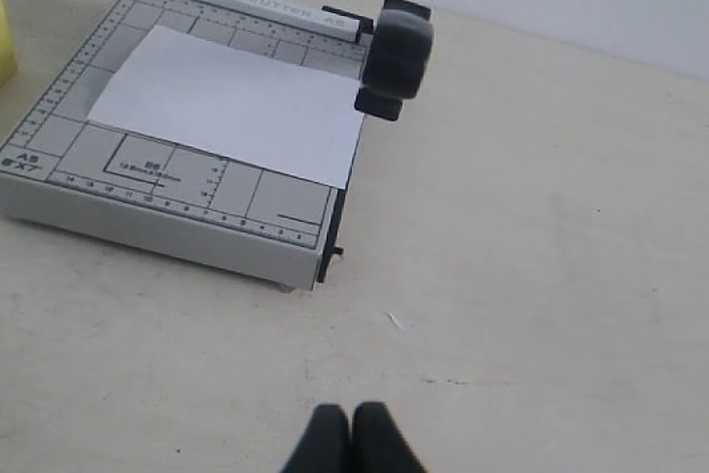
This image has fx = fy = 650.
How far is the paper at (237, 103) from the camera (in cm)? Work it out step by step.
True size ≈ 15.0 cm
Edge pixels: (119, 71), (357, 136)
Size in the image = sqrt((357 - 119)^2 + (136 - 71)^2) = 247 px
Depth = focal length * true size / size in the image = 650 * 15.0 / 247 = 39.5 cm
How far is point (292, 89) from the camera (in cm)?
42.2
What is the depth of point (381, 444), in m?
0.10
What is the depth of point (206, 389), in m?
0.32
